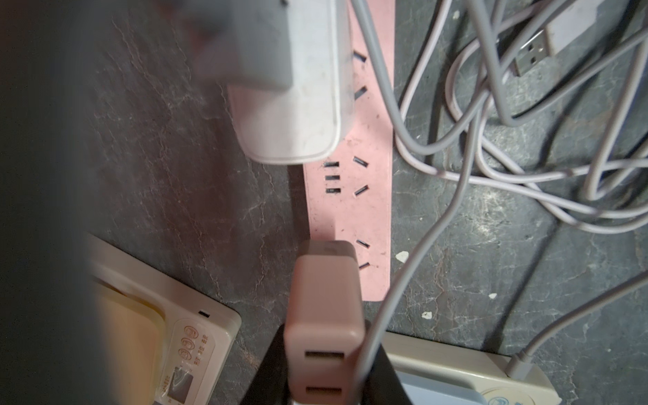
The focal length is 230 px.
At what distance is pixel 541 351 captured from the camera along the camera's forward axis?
0.531 ft

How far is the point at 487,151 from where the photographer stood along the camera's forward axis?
126 millimetres

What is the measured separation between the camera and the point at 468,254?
14.7cm

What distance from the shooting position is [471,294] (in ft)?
0.512

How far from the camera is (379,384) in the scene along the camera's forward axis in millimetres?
65

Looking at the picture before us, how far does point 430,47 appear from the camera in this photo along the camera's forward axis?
11.2 cm

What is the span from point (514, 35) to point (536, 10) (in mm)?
11

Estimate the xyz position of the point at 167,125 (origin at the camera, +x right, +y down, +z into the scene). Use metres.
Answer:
(-0.103, -0.048, 0.153)

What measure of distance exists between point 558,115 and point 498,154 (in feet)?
0.101

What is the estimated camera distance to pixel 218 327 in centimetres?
18.1

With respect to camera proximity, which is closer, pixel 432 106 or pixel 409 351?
pixel 432 106

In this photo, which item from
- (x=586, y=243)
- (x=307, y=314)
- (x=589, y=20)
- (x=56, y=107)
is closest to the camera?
(x=307, y=314)

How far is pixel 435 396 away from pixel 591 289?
11.3 centimetres

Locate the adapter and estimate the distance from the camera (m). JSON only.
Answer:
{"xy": [324, 294], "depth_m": 0.079}

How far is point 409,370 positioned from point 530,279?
3.72 inches

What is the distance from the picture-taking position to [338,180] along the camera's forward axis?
117 millimetres

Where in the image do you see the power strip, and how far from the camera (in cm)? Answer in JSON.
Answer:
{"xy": [374, 211], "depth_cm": 12.0}

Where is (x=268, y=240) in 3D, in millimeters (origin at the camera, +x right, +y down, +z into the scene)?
(-40, 26, 169)

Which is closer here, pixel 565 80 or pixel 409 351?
pixel 565 80
